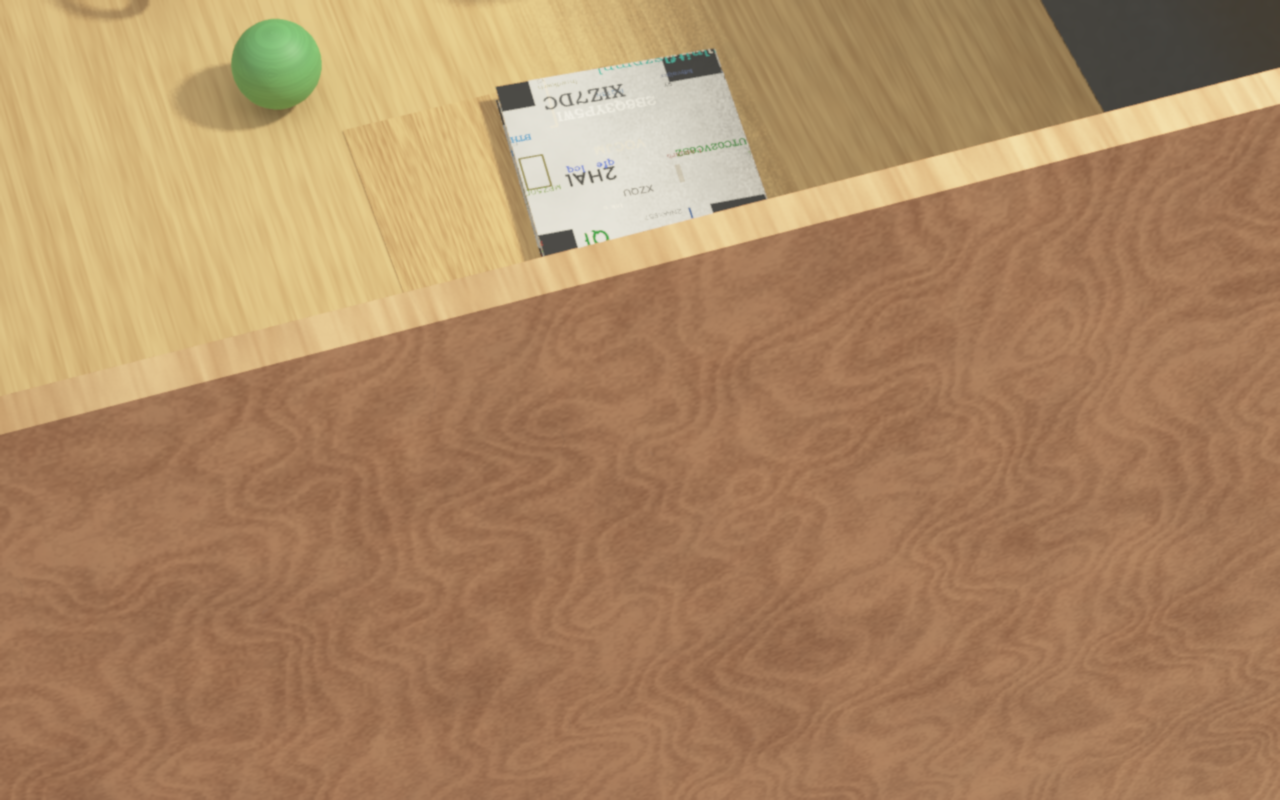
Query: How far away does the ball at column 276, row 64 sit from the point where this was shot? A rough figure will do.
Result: Roughly 2.2 m
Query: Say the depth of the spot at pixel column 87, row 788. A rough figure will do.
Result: Roughly 1.6 m
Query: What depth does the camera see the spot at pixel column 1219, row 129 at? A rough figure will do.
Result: Roughly 1.5 m
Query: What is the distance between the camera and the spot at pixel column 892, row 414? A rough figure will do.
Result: Roughly 1.5 m
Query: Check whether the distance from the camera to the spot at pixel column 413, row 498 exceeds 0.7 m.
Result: Yes
